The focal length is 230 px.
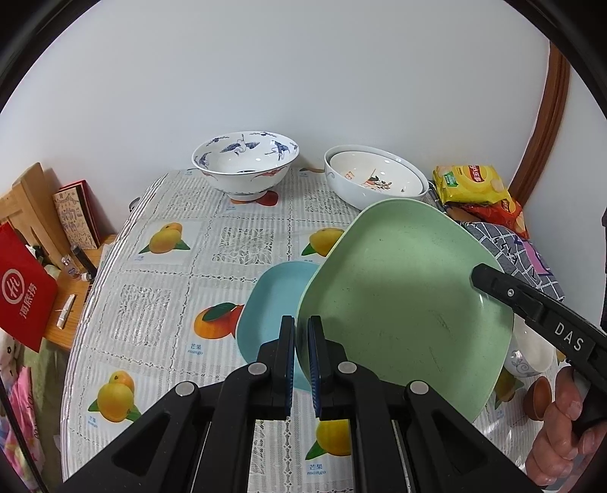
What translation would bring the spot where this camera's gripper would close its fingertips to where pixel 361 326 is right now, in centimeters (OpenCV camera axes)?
(3.8, 0.3, 0.5)

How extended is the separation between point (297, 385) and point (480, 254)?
0.194 m

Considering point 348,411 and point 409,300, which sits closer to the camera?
point 348,411

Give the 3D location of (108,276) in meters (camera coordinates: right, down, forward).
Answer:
(-0.285, 0.019, 0.261)

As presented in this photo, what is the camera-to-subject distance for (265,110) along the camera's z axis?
380 mm

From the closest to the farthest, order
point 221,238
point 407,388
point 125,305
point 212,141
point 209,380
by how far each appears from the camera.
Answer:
1. point 407,388
2. point 209,380
3. point 125,305
4. point 221,238
5. point 212,141

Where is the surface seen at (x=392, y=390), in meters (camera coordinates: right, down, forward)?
(0.033, 0.045, 0.070)

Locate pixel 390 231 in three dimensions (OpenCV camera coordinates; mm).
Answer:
(64, -22, 155)

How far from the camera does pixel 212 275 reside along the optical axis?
11.03 inches

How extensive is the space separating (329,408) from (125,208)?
27.32 inches

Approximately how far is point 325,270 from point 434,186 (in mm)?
470

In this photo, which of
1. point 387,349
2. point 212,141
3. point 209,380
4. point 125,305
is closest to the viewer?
point 387,349

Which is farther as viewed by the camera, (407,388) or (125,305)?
(125,305)

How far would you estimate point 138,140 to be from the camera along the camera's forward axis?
1.248 feet

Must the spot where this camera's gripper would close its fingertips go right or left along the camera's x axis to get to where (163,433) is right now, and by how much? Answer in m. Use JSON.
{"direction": "left", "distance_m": 0.041}

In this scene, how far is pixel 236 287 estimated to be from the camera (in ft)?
0.895

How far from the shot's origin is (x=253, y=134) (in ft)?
1.316

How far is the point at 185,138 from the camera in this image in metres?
0.403

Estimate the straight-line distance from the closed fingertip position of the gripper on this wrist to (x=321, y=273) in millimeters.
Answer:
31

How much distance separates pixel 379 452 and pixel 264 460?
0.182 m

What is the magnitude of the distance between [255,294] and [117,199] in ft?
1.840

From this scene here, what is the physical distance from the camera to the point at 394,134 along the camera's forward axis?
41.8cm

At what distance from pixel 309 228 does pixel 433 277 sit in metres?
0.227

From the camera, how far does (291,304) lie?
0.256 m

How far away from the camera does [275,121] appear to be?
40.0 centimetres

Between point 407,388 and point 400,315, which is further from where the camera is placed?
point 400,315

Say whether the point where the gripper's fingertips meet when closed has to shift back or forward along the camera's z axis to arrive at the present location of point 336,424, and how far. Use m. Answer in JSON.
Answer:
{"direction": "forward", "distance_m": 0.052}
